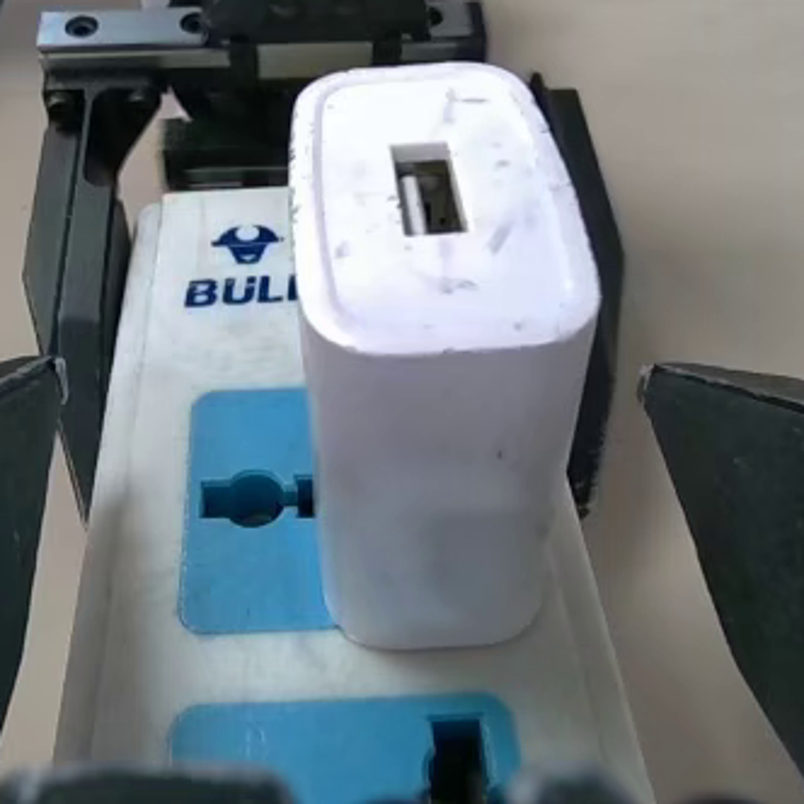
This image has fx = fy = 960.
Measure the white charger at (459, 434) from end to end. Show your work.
Actual size: about 5.9 cm
Edge pixels: (430, 66), (476, 646)
Size in pixels = sqrt((476 - 430)^2 + (646 - 66)^2) = 582 px
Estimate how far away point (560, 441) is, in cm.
8.5
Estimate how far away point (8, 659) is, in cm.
8.2
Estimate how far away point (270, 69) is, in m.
0.155
